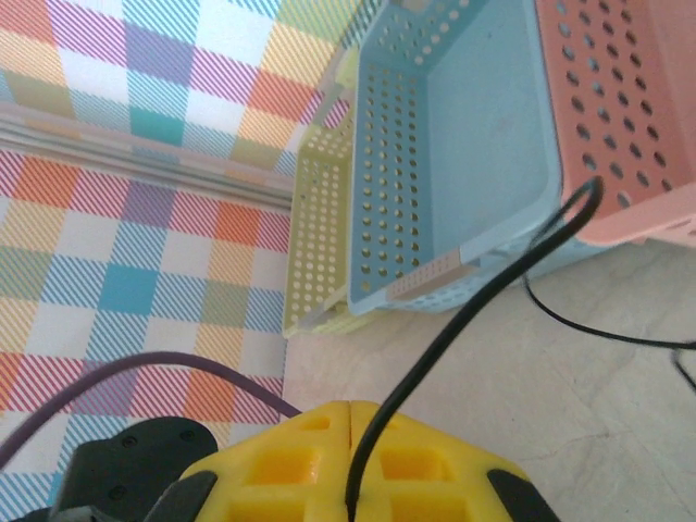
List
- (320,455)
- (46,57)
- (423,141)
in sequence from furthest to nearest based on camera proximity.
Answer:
1. (46,57)
2. (423,141)
3. (320,455)

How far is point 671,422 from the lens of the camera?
193mm

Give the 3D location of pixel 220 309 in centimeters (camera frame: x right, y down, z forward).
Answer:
(-24.0, 9.1, 83.4)

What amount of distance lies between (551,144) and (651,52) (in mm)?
109

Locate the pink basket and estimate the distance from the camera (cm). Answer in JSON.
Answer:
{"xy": [609, 109], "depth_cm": 19.4}

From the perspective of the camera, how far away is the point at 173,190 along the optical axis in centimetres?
86.8

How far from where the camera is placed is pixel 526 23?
20.4cm

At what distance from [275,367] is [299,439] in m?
0.800

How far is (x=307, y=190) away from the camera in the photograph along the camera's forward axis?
0.609 metres

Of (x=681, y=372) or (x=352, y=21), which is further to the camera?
(x=352, y=21)

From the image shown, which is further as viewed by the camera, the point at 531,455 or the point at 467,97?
the point at 467,97

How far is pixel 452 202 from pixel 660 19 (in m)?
0.184

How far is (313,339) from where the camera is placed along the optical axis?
0.665 metres

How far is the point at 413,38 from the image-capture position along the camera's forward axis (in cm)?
42.2

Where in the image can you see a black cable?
(479, 294)

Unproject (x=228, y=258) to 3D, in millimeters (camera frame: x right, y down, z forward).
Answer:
(-233, -9, 872)

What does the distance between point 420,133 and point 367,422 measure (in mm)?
395

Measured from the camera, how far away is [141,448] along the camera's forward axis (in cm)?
20.5

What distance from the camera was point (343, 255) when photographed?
0.588 metres

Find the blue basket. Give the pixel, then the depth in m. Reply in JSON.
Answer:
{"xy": [382, 185], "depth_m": 0.395}
